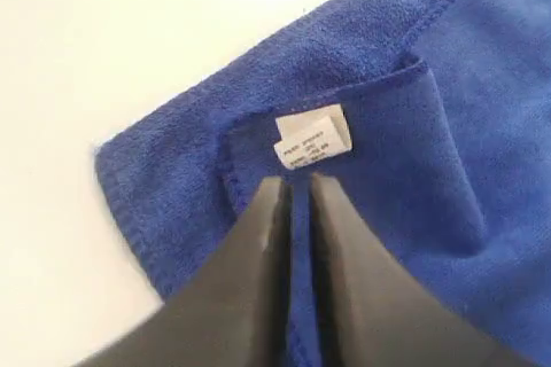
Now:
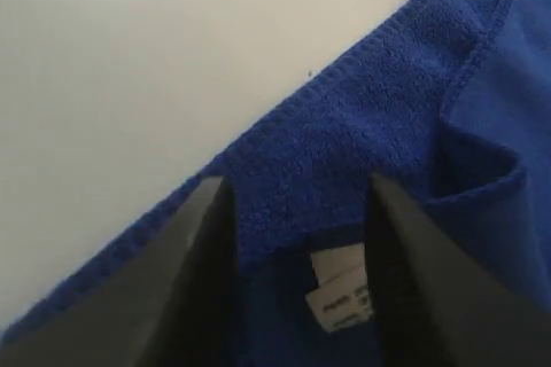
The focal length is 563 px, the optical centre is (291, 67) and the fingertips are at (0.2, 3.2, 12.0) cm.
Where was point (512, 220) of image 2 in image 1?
[414, 99]
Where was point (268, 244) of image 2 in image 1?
[247, 110]
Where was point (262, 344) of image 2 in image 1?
[244, 171]
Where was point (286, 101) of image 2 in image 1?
[283, 28]
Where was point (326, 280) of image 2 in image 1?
[286, 135]
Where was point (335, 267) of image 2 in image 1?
[292, 128]
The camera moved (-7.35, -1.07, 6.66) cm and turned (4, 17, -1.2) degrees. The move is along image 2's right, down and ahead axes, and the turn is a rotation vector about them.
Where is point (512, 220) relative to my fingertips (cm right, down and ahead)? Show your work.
Same point in image 1: (414, 99)
Lens distortion: small
Without the rotation = (414, 99) rotated by (-4, -17, 1.2) degrees = (244, 139)
Parallax in x = 244 - 512 = -268 px
Pixels from centre = 244 - 291 = -47 px
Depth = (focal length * move right - pixels from centre * move ahead) / parallax = (563 * (-7.35) - (-47) * 6.66) / (-268) = (-4138.05 - (-313.02)) / (-268) = -3825.03 / (-268) = 14.3 cm
Right of the camera = (x - centre x) * depth / focal length = (512 - 291) * 14.3 / 563 = 5.6 cm
Down from the camera = (y - centre y) * depth / focal length = (220 - 67) * 14.3 / 563 = 3.9 cm
Offset = (right, down, depth) - fingertips = (5.6, 3.9, 14.3) - (0.2, 3.2, 12.0) = (5.4, 0.7, 2.3) cm
If I closed now, would that point be between the fingertips? no
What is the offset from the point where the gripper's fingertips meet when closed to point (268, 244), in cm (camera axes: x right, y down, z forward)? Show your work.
Same point in image 1: (247, 110)
Lens distortion: small
Without the rotation = (247, 110) rotated by (-4, -17, 1.2) degrees = (67, 152)
Parallax in x = 67 - 268 = -201 px
Pixels from centre = 67 - 291 = -224 px
Depth = (focal length * move right - pixels from centre * move ahead) / parallax = (563 * (-7.35) - (-224) * 6.66) / (-201) = (-4138.05 - (-1491.84)) / (-201) = -2646.21 / (-201) = 13.2 cm
Right of the camera = (x - centre x) * depth / focal length = (268 - 291) * 13.2 / 563 = -0.5 cm
Down from the camera = (y - centre y) * depth / focal length = (244 - 67) * 13.2 / 563 = 4.1 cm
Offset = (right, down, depth) - fingertips = (-0.5, 4.1, 13.2) - (0.2, 3.2, 12.0) = (-0.7, 0.9, 1.2) cm
If I closed now, would that point be between the fingertips? maybe
